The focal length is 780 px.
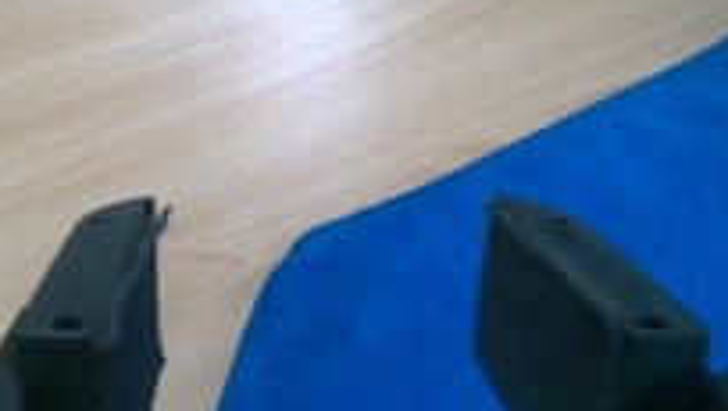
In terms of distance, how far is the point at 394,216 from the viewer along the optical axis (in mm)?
239

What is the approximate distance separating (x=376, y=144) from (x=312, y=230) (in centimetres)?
4.7

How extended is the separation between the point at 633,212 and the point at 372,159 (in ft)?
0.267

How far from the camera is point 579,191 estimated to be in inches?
10.14

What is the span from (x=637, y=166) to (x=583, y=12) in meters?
0.089

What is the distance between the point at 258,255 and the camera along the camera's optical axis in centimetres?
22.7

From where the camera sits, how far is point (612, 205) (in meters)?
0.255

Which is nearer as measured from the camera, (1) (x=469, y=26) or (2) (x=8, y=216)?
(2) (x=8, y=216)

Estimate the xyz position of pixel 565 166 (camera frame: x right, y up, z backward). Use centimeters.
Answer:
(6.4, 1.3, -26.5)

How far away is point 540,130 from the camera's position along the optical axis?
0.276 meters

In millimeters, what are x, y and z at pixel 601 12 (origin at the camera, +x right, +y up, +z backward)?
(93, 77, -331)

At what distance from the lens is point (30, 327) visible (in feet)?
0.220

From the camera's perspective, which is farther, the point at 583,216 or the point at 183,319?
the point at 583,216

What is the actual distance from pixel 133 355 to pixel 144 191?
16.6 centimetres

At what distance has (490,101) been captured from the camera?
0.937ft

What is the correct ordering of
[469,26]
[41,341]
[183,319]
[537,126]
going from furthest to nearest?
[469,26]
[537,126]
[183,319]
[41,341]

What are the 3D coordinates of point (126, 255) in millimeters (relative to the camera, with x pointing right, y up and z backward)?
(-27, -6, -84)

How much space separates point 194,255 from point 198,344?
31 mm

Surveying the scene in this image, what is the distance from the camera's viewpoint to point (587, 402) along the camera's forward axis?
80mm

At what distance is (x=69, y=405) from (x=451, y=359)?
0.151 meters

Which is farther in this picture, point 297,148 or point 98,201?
point 297,148

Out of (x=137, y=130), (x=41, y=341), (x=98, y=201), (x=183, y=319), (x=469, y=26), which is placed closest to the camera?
(x=41, y=341)

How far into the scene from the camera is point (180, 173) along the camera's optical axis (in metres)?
0.244
